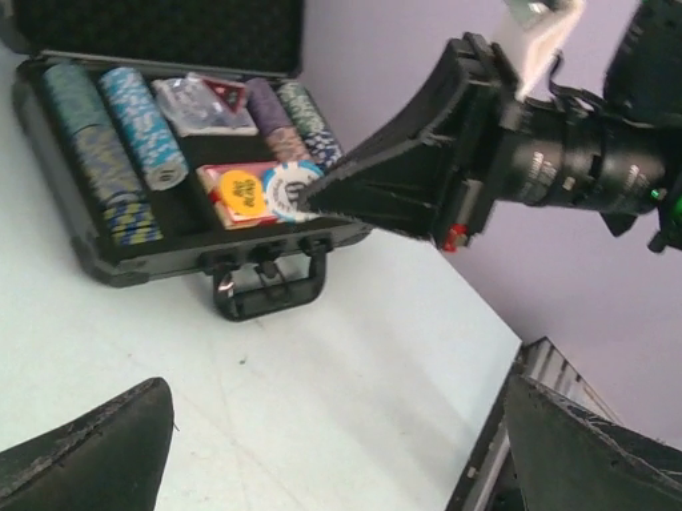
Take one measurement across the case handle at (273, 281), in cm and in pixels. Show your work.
Real span ≈ 5.1 cm
Edge pixels: (267, 258), (281, 309)
Span in pixels = √((281 − 267)² + (309 − 258)²) = 53 px
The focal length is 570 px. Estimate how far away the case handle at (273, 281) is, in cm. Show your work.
Distance = focal length × real span / span in pixels = 570 × 5.1 / 53 = 54.8 cm
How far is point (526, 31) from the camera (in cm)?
26.4
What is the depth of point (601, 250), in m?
0.734
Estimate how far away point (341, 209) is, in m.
0.336
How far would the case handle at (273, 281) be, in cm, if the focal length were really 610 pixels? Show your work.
Distance = focal length × real span / span in pixels = 610 × 5.1 / 53 = 58.7 cm
